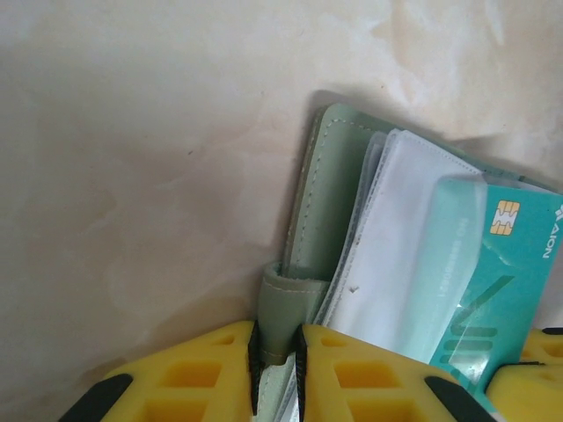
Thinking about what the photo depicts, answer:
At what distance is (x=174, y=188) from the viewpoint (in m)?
0.075

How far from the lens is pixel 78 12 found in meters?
0.059

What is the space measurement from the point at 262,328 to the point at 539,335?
131mm

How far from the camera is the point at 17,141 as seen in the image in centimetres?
5.9

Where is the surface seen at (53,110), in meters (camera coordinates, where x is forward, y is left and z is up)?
(0.061, 0.039, 0.018)

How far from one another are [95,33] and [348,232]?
6.8cm

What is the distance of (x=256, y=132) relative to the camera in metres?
0.081

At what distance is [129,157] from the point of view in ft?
0.225

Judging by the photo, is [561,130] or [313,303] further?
[561,130]

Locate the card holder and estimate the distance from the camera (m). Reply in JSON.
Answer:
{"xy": [321, 202], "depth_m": 0.090}

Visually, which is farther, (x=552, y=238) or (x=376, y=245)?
(x=552, y=238)

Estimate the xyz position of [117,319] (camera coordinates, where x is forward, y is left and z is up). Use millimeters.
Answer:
(74, 34, -23)

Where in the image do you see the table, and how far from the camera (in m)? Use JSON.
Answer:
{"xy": [132, 176], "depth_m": 0.070}

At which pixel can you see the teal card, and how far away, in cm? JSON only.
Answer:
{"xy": [528, 272], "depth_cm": 11.6}

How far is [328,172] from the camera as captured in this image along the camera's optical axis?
89mm

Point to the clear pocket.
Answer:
[453, 220]

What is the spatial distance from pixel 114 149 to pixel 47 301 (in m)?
0.032

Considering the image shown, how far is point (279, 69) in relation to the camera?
0.265ft

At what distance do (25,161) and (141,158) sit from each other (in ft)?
0.064

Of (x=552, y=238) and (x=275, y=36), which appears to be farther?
(x=552, y=238)

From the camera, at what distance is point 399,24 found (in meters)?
0.096
